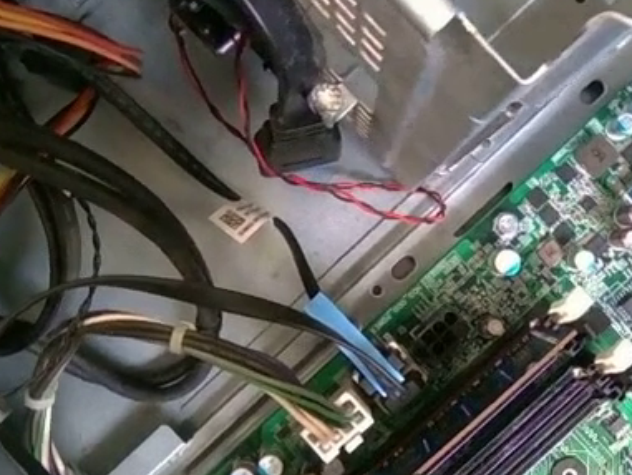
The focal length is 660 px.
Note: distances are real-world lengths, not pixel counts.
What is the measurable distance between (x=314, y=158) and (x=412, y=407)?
8.3 centimetres

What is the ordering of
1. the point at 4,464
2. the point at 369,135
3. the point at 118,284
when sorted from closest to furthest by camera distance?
the point at 118,284 < the point at 369,135 < the point at 4,464

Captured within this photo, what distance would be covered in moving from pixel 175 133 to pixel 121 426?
10.0cm

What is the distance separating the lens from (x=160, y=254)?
0.219m

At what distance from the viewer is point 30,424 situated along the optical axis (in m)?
0.177

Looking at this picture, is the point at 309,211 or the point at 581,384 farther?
the point at 309,211

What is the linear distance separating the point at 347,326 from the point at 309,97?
0.072 m

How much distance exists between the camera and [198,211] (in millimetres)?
221

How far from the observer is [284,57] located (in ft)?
0.440

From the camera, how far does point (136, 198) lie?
17.3 centimetres

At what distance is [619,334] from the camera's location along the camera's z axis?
203 millimetres

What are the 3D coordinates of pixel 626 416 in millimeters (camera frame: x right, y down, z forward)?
(100, 57, 202)

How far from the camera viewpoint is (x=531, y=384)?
0.200m

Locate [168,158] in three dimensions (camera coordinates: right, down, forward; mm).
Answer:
(-49, -26, 222)

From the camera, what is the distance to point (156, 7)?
224mm

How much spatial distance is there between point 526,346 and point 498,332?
0.038 feet

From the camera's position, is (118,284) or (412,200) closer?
(118,284)

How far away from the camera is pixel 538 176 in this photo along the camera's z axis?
0.675 ft

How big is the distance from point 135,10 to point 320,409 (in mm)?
146

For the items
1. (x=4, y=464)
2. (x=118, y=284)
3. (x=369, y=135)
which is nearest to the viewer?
(x=118, y=284)

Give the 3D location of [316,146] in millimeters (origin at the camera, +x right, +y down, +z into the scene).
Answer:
(0, -23, 175)

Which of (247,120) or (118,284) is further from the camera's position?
(247,120)

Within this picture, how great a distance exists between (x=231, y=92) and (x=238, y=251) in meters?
0.052
